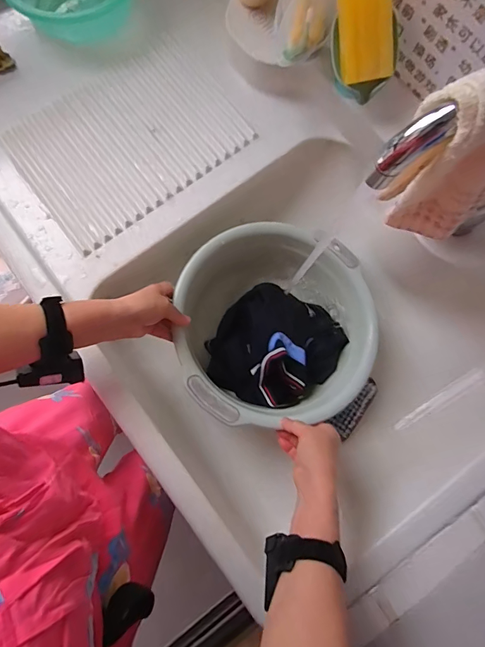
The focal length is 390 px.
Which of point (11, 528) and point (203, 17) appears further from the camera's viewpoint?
point (203, 17)

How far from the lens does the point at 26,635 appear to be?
0.199 m

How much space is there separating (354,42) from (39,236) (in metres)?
0.508

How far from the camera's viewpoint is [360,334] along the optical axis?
0.651 meters

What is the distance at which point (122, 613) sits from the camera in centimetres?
37.7

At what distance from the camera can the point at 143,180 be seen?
0.599 m

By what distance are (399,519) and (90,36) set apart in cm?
84.4

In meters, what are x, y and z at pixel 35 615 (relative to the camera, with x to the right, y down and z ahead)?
(-0.113, 0.157, 0.208)

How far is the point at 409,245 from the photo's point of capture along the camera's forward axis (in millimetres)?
716

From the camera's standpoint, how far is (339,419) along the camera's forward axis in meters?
0.675

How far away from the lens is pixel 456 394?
643 millimetres

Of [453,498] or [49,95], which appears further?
[49,95]

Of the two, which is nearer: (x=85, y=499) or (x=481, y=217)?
(x=85, y=499)

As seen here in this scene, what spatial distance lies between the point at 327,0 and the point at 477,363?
566 mm

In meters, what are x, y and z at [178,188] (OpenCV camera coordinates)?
(-0.104, -0.211, 0.599)

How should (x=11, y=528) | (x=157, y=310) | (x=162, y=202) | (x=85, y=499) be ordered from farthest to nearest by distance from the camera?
(x=162, y=202)
(x=157, y=310)
(x=85, y=499)
(x=11, y=528)

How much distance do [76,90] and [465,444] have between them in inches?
31.06

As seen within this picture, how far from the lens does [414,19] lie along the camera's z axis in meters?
0.514

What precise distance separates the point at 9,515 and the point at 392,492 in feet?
1.579

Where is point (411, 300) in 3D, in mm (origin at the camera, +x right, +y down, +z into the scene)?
(298, -44, 726)

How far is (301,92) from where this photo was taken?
0.629 meters

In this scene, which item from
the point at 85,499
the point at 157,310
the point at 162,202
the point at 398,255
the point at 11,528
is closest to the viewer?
the point at 11,528

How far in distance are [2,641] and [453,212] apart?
414 millimetres
